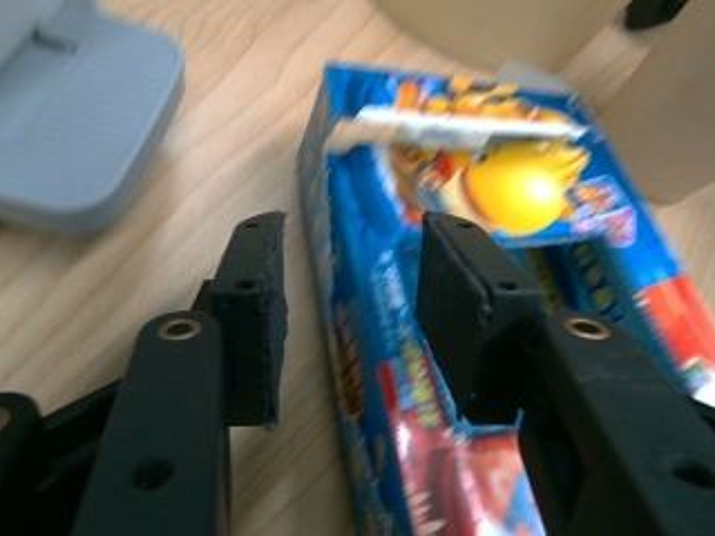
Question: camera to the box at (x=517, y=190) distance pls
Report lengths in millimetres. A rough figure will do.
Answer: 144 mm

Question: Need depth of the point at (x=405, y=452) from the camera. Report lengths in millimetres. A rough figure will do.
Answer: 96 mm

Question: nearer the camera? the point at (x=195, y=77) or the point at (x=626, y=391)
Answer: the point at (x=626, y=391)

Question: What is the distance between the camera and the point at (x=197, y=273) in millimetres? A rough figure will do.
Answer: 135 mm

